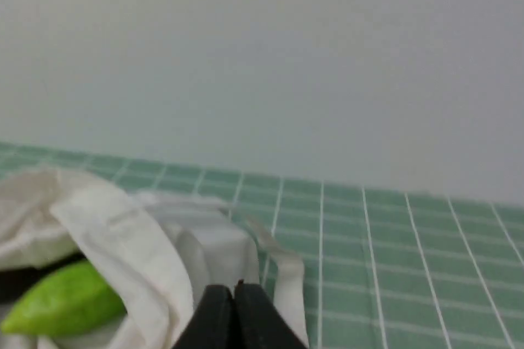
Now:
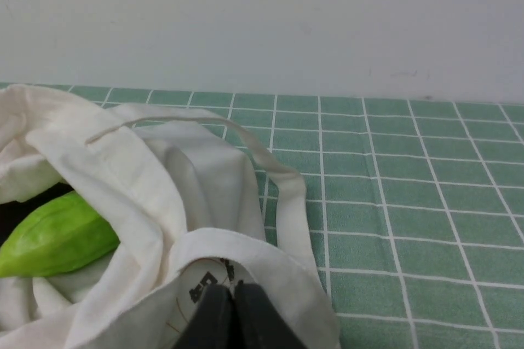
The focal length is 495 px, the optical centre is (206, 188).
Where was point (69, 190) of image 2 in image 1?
[83, 259]
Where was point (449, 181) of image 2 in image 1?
[440, 275]
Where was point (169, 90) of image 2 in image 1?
[181, 166]
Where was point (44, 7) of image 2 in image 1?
[73, 84]
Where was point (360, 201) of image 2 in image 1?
[354, 287]
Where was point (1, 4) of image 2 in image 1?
[35, 79]
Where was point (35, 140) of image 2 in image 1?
[58, 213]
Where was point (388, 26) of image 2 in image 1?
[387, 124]
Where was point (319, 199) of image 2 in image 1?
[316, 281]
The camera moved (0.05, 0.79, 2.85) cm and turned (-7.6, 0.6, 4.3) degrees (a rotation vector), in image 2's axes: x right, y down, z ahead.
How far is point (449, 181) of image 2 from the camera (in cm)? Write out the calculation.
In image 1: (440, 275)
Lens distortion: small
Without the rotation = (440, 275) rotated by (7.6, -0.6, -4.3) degrees = (434, 191)
Parallax in x = 434 - 449 = -15 px
Pixels from centre = 434 - 206 = 228 px
Depth = (focal length * move right - pixels from centre * move ahead) / parallax = (495 * 0.05 - 228 * 2.85) / (-15) = (24.75 - 649.8) / (-15) = -625.05 / (-15) = 41.7 cm
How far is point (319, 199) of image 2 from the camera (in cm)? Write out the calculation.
In image 1: (316, 281)
Lens distortion: small
Without the rotation = (316, 281) rotated by (7.6, -0.6, -4.3) degrees = (313, 206)
Parallax in y = 206 - 199 = 7 px, too small to triangulate
Depth by eye: about 40.4 cm
